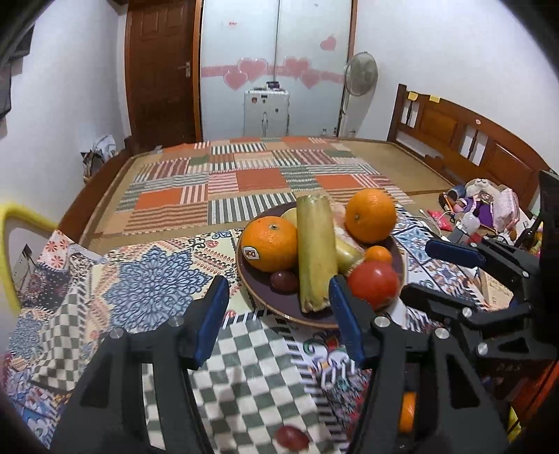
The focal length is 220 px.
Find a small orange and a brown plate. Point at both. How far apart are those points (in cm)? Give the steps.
Small orange: at (268, 240), depth: about 20.2 cm
Brown plate: at (284, 305), depth: about 18.6 cm
Gap across the image: about 6.0 cm
Depth gap = 20.2 - 18.6 = 1.6 cm
Distance = sqrt(gap across the image^2 + depth gap^2) = sqrt(6.0^2 + 1.6^2) = 6.2 cm
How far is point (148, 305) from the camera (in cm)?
19.1
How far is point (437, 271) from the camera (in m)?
0.24
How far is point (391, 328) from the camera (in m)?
0.07
